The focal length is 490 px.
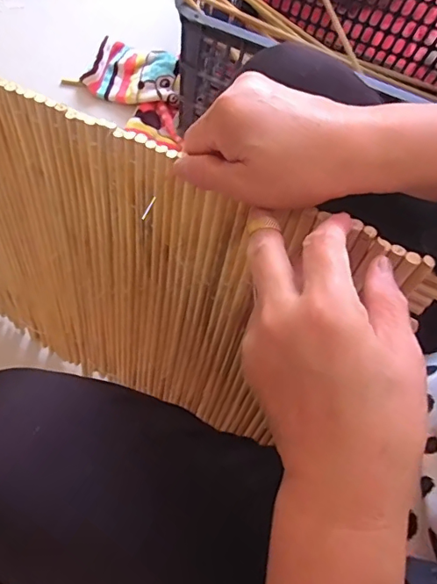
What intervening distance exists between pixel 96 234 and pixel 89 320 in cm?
17.3

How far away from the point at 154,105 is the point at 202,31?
25.7 centimetres

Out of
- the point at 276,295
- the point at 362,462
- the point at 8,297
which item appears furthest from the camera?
the point at 8,297

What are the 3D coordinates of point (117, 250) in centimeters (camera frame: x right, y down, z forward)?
(-8.9, -3.7, 41.6)

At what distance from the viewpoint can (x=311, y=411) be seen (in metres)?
0.22

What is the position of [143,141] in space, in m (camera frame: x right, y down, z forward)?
(-0.049, -0.098, 0.304)

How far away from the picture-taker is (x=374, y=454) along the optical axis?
21.1 cm

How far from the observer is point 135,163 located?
319 millimetres

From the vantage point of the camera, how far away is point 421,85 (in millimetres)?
892

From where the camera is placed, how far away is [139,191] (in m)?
0.34

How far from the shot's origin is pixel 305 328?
0.22m

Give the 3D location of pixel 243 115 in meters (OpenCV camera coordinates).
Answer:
(0.013, -0.095, 0.254)

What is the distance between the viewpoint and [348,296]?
0.743 ft

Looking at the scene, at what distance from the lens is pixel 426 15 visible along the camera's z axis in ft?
2.58

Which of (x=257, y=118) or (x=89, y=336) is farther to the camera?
(x=89, y=336)

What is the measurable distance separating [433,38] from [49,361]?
0.82m

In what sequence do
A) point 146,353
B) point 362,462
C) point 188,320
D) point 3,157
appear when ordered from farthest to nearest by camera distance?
1. point 146,353
2. point 188,320
3. point 3,157
4. point 362,462

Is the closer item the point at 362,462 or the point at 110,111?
the point at 362,462

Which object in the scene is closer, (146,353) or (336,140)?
(336,140)

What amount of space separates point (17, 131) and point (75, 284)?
0.639 ft

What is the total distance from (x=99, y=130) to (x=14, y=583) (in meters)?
0.28

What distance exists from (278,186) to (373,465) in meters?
0.14

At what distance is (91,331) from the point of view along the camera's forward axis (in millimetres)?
580
